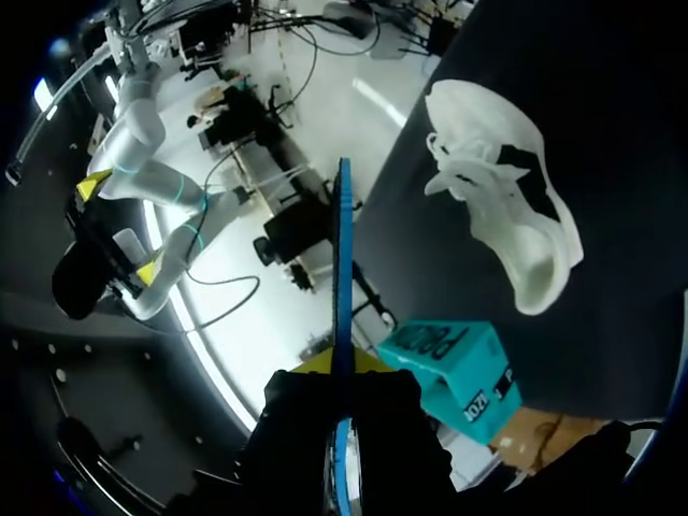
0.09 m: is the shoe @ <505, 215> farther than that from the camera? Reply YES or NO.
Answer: YES
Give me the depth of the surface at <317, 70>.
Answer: 1.42 m
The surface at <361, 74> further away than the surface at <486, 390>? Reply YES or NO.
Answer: YES
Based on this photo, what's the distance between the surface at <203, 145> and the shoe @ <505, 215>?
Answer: 4.54 m
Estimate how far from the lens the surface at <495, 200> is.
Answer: 0.16 m
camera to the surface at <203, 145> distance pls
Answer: 3.11 m
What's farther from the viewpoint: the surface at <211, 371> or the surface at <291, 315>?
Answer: the surface at <291, 315>
